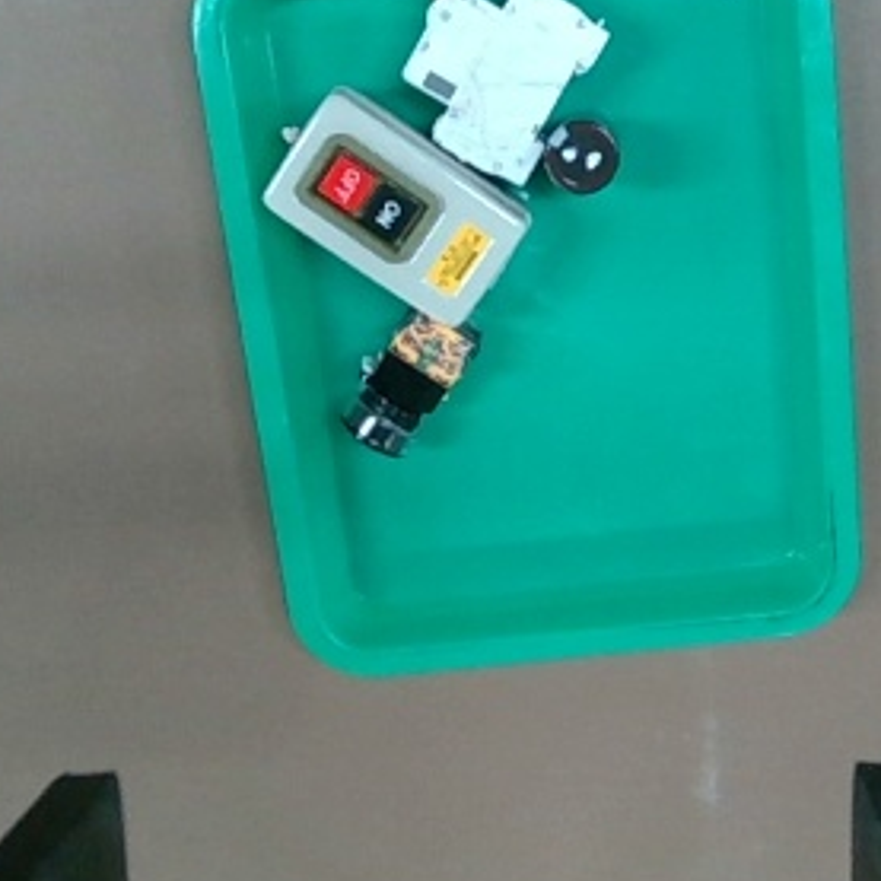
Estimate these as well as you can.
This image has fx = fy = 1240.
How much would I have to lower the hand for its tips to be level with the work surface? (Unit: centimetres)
40.5

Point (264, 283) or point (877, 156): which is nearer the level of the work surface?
point (877, 156)

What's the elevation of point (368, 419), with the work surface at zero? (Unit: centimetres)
3.3

